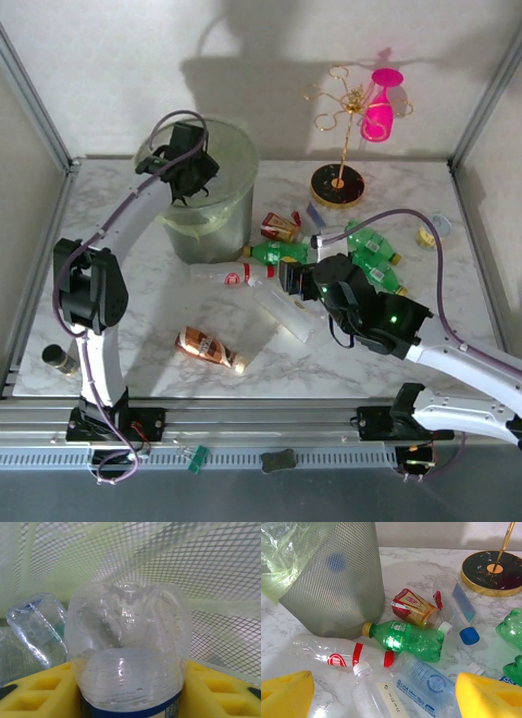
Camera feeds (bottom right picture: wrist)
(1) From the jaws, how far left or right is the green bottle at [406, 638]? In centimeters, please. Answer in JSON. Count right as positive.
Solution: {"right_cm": 3.9}
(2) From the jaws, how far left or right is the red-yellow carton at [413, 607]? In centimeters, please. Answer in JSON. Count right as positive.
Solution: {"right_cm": 5.8}
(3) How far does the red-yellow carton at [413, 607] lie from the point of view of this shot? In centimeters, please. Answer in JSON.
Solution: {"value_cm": 37.0}
